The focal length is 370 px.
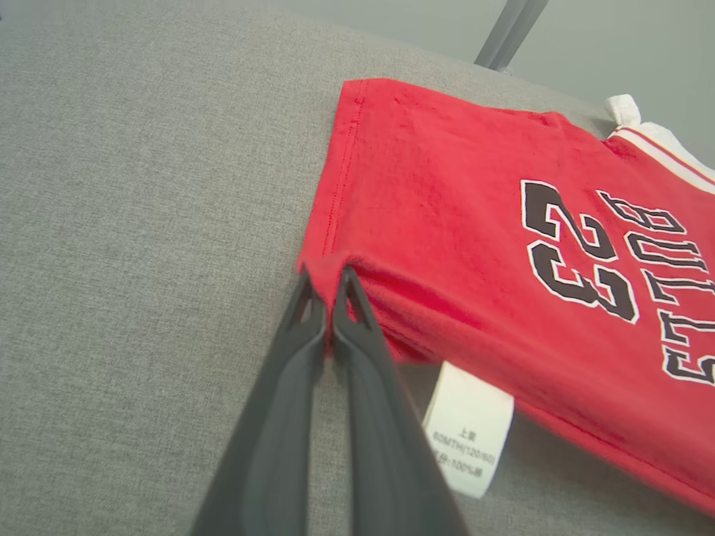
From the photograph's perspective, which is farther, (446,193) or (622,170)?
(622,170)

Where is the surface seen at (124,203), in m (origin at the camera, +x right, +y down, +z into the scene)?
(-0.135, -0.037, 0.195)

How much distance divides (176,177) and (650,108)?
2.983ft

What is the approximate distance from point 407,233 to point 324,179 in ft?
0.211

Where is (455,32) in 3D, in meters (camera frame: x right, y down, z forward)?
(0.174, -0.420, 0.645)

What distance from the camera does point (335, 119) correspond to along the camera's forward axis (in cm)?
26.5

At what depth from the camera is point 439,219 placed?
0.242 m

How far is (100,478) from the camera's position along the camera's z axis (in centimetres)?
14.2

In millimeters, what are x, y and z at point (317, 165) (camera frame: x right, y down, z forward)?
(-27, -71, 246)

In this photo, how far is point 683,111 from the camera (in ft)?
2.440

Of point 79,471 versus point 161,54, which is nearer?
point 79,471

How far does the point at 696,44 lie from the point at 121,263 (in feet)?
3.046

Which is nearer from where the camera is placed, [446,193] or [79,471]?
[79,471]

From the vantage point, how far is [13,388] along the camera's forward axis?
143 mm

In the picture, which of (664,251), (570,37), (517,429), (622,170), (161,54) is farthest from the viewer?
(570,37)

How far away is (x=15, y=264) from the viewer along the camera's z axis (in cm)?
16.4

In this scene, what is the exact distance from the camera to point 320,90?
0.290 metres

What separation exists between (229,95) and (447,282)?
20.7cm

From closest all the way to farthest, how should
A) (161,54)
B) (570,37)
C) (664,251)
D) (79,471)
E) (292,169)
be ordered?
(79,471)
(292,169)
(161,54)
(664,251)
(570,37)

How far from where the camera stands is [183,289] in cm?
18.3

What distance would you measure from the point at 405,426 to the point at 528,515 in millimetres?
174

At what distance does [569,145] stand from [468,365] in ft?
0.921

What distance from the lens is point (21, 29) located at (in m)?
0.250
